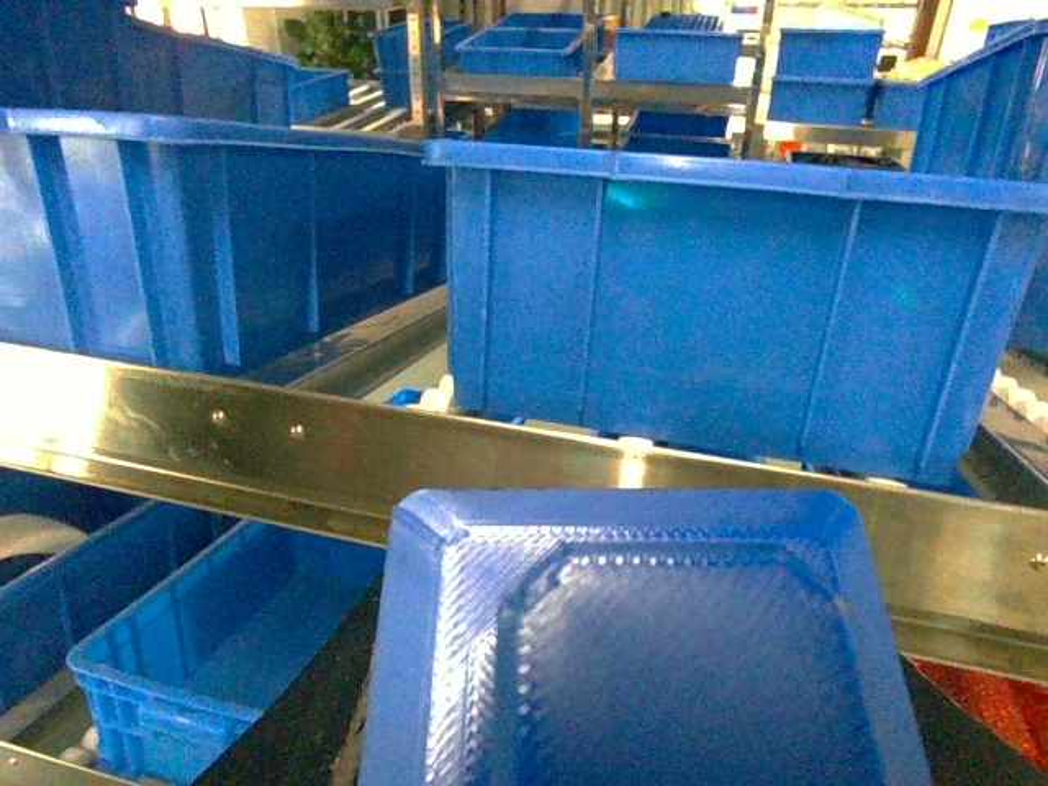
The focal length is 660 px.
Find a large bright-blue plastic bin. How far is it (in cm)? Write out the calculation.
Pixel: (577, 637)
Edge pixels: (379, 637), (891, 637)
Apparent size = 891 − 379 = 512 px
Real size ≈ 5.1 cm
Depth = focal length × real size / apparent size = 660 × 5.1 / 512 = 6.6 cm
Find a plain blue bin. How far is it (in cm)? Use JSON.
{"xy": [187, 667], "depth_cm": 89.6}
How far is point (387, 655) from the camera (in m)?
0.067
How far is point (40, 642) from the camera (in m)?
0.831
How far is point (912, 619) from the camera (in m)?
0.353
